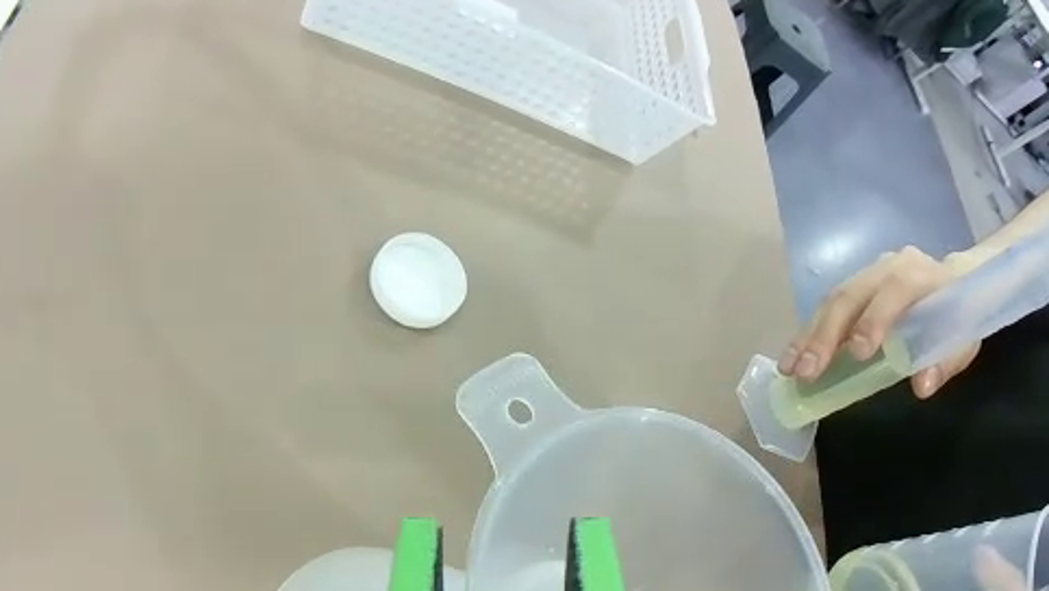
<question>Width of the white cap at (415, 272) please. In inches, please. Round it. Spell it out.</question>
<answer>Two inches</answer>
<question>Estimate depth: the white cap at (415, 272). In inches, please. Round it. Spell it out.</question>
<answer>Seventeen inches</answer>
